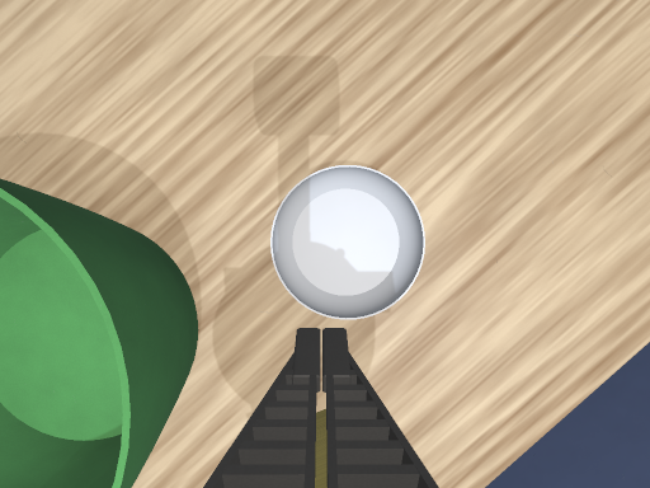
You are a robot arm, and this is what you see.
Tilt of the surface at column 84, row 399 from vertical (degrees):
90°
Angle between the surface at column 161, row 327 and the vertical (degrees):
8°
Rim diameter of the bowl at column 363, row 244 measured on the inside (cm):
9 cm
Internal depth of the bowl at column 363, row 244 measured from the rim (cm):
2 cm
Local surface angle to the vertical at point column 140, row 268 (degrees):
8°
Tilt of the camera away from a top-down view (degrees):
1°
